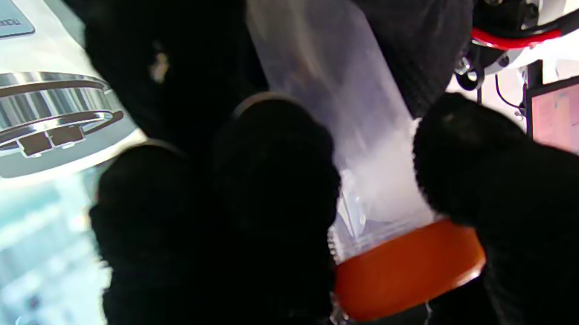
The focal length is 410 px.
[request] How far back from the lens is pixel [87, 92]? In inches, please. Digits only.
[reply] 32.8
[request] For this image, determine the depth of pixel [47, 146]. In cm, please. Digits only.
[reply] 73.7
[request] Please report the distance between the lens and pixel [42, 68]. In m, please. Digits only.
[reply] 0.757
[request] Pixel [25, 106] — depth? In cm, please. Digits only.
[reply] 71.7
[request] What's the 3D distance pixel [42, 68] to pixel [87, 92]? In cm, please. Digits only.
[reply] 8.7
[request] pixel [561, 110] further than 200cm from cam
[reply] no
